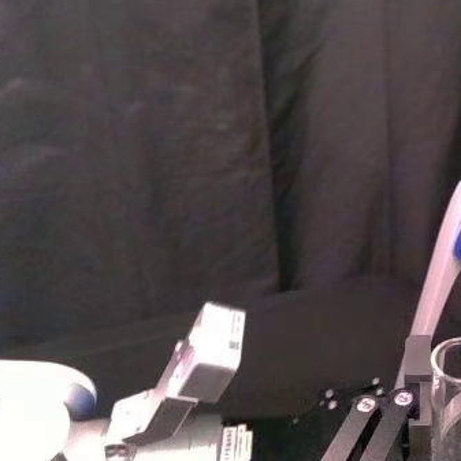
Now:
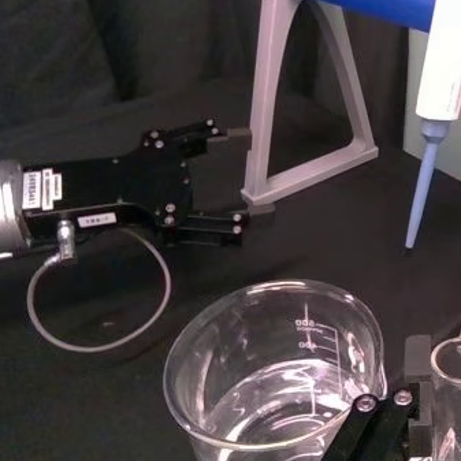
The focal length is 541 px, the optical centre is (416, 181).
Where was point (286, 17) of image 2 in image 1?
[452, 274]
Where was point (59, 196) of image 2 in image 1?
[248, 457]
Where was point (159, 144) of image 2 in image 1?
[332, 404]
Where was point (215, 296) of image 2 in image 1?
out of view
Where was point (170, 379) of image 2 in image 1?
out of view
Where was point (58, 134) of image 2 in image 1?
hidden
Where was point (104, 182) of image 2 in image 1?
[286, 445]
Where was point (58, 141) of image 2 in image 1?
hidden
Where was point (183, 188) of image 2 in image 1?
hidden
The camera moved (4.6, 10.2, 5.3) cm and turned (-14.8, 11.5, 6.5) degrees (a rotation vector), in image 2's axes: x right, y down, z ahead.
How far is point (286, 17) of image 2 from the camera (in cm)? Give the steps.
Same point in image 1: (452, 274)
Lens distortion: small
Corrected for the turn = (452, 274) rotated by (14.8, -11.5, -6.5) degrees = (345, 135)
Shift in y = 135 - 17 = 118 px
Pixels from centre = 135 - 181 = -46 px
Depth = (focal length * move down - pixels from centre * move ahead) / shift = (541 * 10.2 - (-46) * 5.3) / 118 = (5518.2 - (-243.8)) / 118 = 5762 / 118 = 48.8 cm
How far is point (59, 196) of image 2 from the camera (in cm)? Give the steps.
Same point in image 1: (248, 457)
Lens distortion: small
Corrected for the turn = (248, 457) rotated by (14.8, -11.5, -6.5) degrees = (168, 334)
Shift in y = 334 - 196 = 138 px
Pixels from centre = 334 - 181 = 153 px
Depth = (focal length * move down - pixels from centre * move ahead) / shift = (541 * 10.2 - 153 * 5.3) / 138 = (5518.2 - 810.9) / 138 = 4707.3 / 138 = 34.1 cm
